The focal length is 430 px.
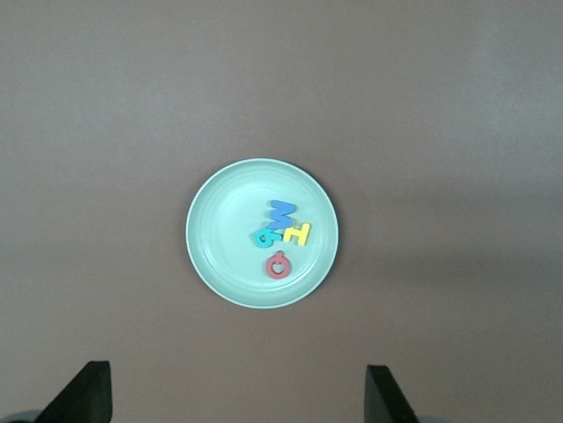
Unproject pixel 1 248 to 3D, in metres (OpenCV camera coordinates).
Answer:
(-0.402, 0.053, 0.599)

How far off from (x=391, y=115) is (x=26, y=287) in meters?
0.564

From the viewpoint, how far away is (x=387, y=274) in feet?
1.933

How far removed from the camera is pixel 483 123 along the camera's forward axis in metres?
0.560

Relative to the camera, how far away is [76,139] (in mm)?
576

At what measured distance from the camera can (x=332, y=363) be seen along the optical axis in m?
0.609

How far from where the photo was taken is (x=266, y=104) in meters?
0.564

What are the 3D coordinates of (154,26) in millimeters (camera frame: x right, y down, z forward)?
(-164, -239, 554)

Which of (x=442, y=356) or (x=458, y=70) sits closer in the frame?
(x=458, y=70)

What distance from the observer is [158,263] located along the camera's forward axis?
1.956 feet

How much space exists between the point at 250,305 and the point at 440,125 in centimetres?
34.0

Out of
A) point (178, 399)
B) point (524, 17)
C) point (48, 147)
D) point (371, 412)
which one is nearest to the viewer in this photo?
point (371, 412)

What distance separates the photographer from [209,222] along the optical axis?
57.9 centimetres

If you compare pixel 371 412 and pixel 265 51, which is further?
pixel 265 51

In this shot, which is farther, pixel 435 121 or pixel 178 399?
pixel 178 399

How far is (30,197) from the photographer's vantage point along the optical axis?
58.8 cm

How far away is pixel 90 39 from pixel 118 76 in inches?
2.31

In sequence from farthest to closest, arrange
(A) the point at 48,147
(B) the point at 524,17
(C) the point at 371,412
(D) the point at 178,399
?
(D) the point at 178,399
(A) the point at 48,147
(B) the point at 524,17
(C) the point at 371,412

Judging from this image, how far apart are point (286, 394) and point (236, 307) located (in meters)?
0.149

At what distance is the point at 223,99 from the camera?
56.4cm

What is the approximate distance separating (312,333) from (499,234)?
0.284 meters

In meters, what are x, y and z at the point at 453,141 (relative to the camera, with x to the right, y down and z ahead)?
(0.221, -0.089, 0.564)

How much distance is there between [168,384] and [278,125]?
0.405 meters
